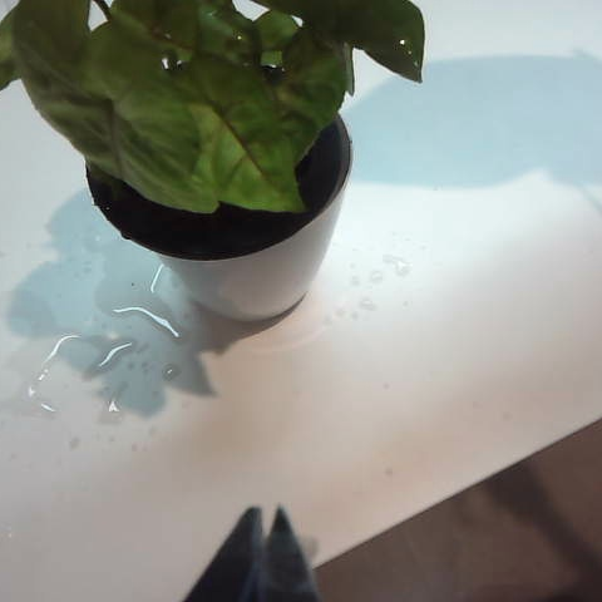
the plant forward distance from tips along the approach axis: 13.8 cm
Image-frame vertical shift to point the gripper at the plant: up
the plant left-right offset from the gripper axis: left: 2.9 cm
